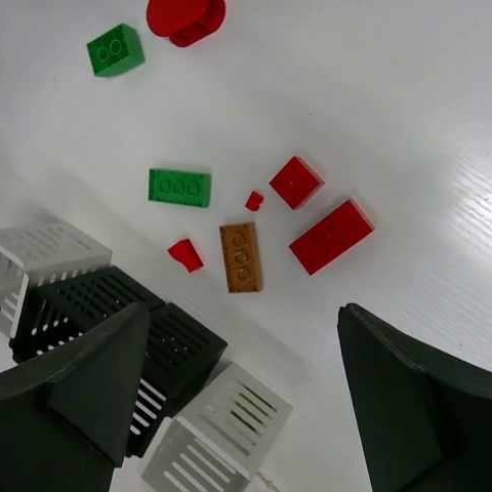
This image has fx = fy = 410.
To make the dark green block at (116, 53)'s bounding box enclose the orange-brown plastic brick at (237, 236) as well, do you extend it on the right or left side? -> right
If I crop a thin strip at a time from the left side, which of the red plastic brick at (343, 228) or the dark green brick at (171, 187) stays in the picture longer? -> the red plastic brick
If the picture were gradually cropped from its right side, which of the red plastic brick at (343, 228) or the dark green brick at (171, 187) would survive longer? -> the dark green brick
If one arm comes in from the left edge of the photo and another from the right, which arm is nearer to the dark green block at (116, 53), right or left? -> left
Treated as a south-up map, would the dark green brick at (171, 187) lie to the north of the dark green block at (116, 53)? -> yes
Would tapping the black slotted plastic bin at (62, 310) from the right move it closer to the middle of the image? -> no
